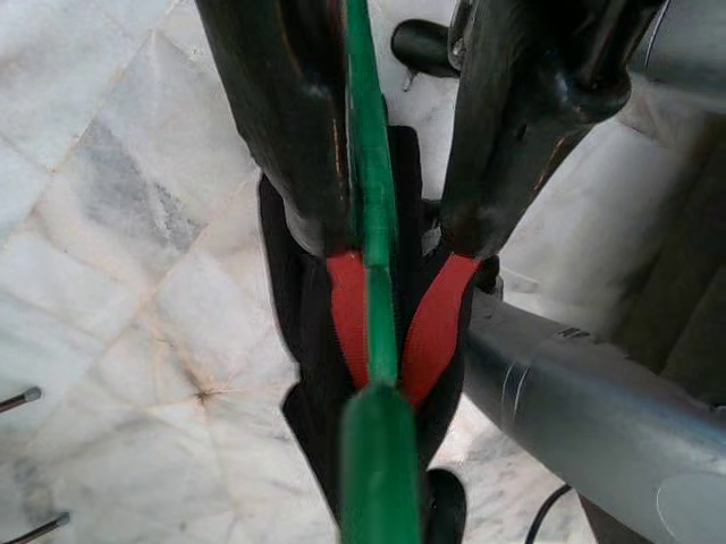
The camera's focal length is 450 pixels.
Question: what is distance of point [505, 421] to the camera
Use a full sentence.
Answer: The distance between the lens and point [505, 421] is 32 centimetres.

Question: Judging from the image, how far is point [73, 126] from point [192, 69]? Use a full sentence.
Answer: The vector from point [73, 126] to point [192, 69] has a length of 21 centimetres.

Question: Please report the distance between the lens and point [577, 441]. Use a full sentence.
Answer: From where the picture was taken, point [577, 441] is about 26 centimetres away.

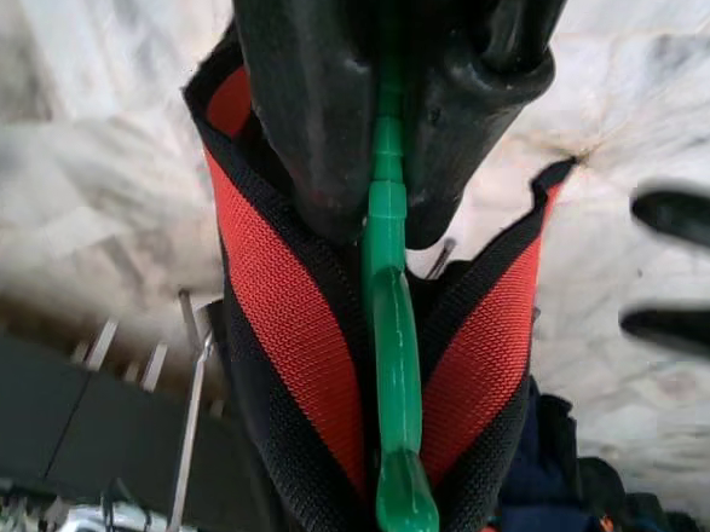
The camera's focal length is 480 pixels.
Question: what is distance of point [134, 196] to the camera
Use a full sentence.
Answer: The distance between the lens and point [134, 196] is 110 centimetres.

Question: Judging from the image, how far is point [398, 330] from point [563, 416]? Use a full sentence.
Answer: The vector from point [398, 330] to point [563, 416] has a length of 75 centimetres.

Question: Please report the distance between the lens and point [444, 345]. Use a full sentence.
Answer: From where the picture was taken, point [444, 345] is about 9 centimetres away.

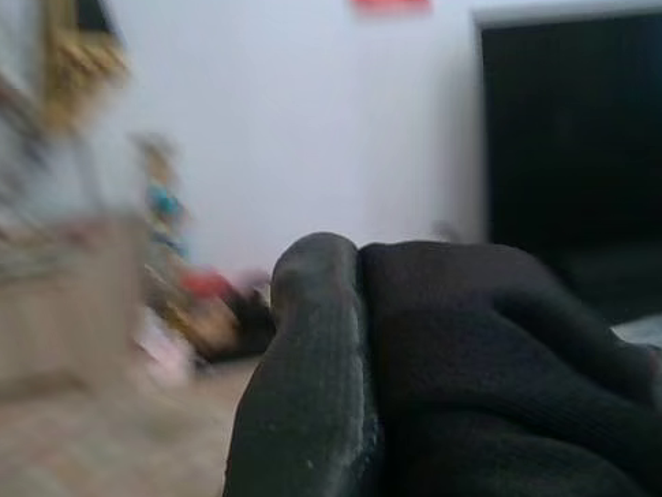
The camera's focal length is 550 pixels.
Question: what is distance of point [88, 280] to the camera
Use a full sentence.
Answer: The distance between the lens and point [88, 280] is 82 centimetres.

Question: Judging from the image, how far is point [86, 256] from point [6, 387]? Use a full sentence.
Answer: The vector from point [86, 256] to point [6, 387] has a length of 22 centimetres.

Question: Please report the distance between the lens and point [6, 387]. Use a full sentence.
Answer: From where the picture was taken, point [6, 387] is about 79 centimetres away.

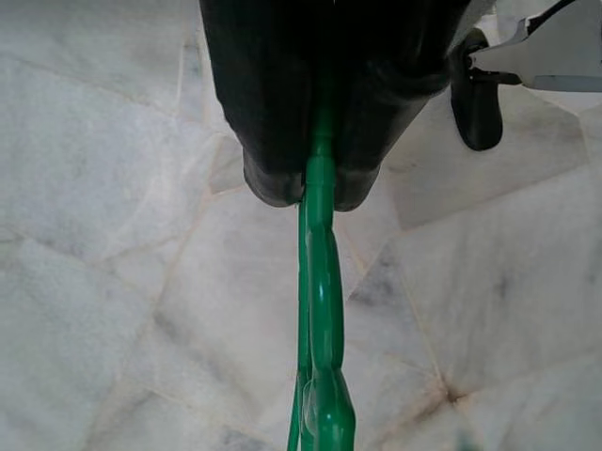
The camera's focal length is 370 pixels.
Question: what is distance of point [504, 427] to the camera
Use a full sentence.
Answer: The distance between the lens and point [504, 427] is 65 centimetres.

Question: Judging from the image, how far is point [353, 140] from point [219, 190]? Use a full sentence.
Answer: The vector from point [353, 140] to point [219, 190] has a length of 57 centimetres.

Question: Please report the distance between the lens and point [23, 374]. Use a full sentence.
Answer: From where the picture was taken, point [23, 374] is about 63 centimetres away.

